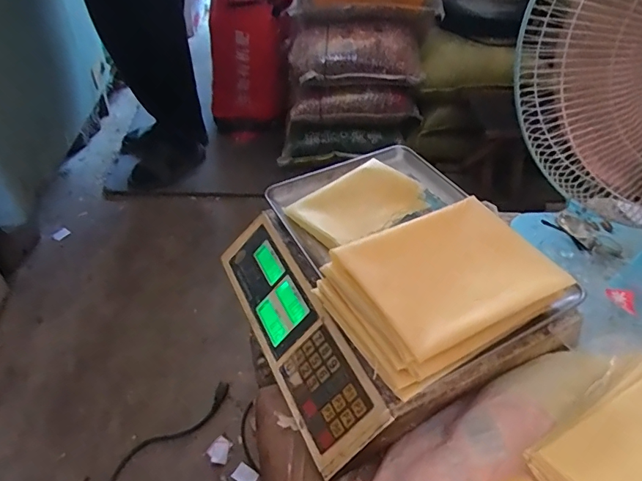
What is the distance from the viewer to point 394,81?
4.809ft

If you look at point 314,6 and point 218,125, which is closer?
point 314,6

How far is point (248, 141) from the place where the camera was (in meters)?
1.65

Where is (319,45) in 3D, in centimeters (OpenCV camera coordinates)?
(-0.3, -60.5, 139.1)

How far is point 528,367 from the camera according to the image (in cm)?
48.6

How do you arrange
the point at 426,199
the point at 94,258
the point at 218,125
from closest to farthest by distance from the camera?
the point at 426,199 → the point at 94,258 → the point at 218,125

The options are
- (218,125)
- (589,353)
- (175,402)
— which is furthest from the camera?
(218,125)

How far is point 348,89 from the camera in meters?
1.47

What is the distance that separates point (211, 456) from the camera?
0.88 meters

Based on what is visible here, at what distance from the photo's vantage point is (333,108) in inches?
58.21

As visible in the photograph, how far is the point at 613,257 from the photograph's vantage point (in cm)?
63.7

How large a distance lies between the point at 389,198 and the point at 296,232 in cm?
13.5

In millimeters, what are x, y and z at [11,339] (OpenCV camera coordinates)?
(-709, 228, 1024)

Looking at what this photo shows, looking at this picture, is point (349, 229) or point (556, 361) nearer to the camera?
point (556, 361)

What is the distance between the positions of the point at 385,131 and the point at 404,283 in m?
1.26

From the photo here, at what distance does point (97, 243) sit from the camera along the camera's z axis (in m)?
1.38

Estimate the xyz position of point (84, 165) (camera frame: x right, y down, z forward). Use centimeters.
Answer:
(-80.7, -25.7, 152.7)

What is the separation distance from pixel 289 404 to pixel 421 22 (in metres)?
1.40

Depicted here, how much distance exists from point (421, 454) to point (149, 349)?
805 millimetres

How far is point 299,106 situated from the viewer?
57.66 inches

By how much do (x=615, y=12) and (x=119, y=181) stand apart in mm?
1392

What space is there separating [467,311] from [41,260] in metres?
1.23
